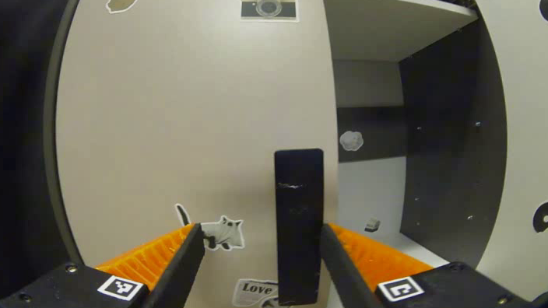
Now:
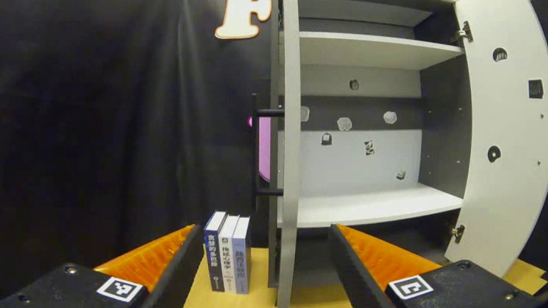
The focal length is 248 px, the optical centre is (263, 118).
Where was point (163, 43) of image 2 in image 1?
hidden
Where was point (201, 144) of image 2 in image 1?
hidden
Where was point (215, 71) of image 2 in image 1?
hidden
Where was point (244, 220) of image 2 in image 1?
hidden
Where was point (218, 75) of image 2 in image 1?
hidden
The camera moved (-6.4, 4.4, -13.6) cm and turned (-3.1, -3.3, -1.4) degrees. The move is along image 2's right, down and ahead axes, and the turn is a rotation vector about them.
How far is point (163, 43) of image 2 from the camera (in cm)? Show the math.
In image 1: hidden, so can't triangulate
Estimated depth ≈ 95.3 cm
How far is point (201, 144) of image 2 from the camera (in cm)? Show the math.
In image 1: hidden, so can't triangulate
Estimated depth ≈ 99.9 cm
